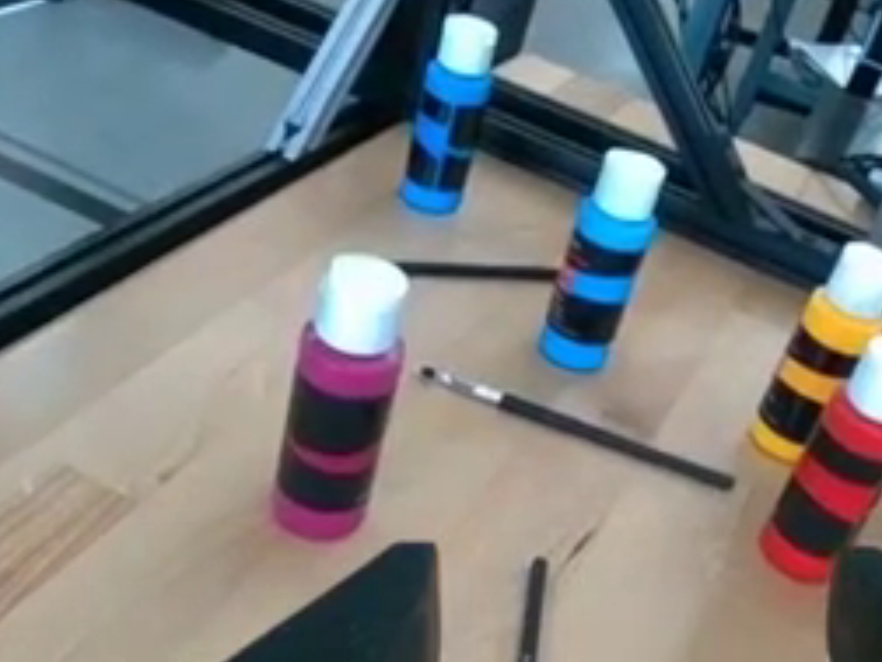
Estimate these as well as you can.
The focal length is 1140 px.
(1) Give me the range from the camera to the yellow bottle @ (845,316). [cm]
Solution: 46.9 centimetres
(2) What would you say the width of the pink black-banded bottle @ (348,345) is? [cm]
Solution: 3.1 centimetres
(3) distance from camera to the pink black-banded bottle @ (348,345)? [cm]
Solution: 35.6 centimetres
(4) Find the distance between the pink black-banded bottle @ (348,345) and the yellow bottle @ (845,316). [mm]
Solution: 218 millimetres
